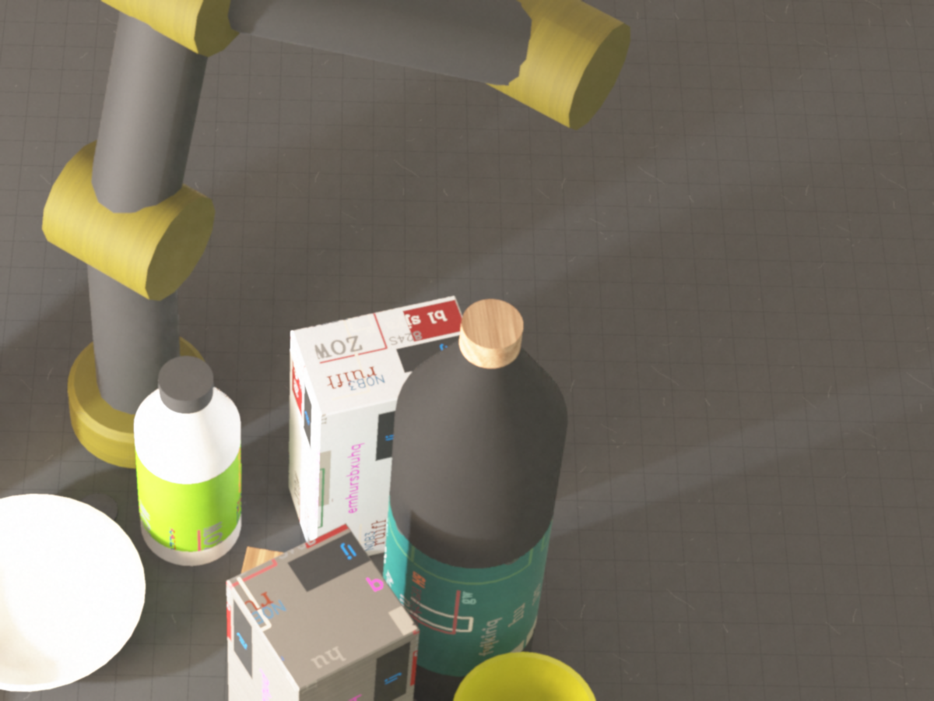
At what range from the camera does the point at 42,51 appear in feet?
6.031

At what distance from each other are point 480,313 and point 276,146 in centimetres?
48.8

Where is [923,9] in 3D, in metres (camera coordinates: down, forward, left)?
(-0.235, 1.910, -0.315)

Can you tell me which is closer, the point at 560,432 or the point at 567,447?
the point at 560,432

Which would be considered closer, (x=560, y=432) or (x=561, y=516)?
(x=560, y=432)

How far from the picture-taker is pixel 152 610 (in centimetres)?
159.6

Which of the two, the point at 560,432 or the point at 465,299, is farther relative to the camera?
the point at 465,299

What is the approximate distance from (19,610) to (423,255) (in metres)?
0.354

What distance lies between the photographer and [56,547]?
1607mm

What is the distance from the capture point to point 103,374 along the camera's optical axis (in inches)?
63.54

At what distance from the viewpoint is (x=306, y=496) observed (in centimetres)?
159.5

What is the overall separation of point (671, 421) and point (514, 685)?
9.83 inches

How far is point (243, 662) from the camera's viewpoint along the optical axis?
1431 millimetres

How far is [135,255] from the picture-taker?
1488 millimetres

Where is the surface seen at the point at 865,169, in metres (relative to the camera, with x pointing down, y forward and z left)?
(-0.119, 1.823, -0.262)

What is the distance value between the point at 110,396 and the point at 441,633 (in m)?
0.264

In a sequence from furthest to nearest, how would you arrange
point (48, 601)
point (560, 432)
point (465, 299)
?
point (465, 299) > point (48, 601) > point (560, 432)

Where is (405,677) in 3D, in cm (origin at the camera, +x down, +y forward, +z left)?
(16.7, 141.5, 3.1)

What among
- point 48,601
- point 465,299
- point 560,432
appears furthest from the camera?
point 465,299

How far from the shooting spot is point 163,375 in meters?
1.512

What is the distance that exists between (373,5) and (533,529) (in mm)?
284

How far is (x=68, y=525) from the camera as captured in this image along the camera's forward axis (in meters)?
1.605

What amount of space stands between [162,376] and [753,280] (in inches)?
17.06
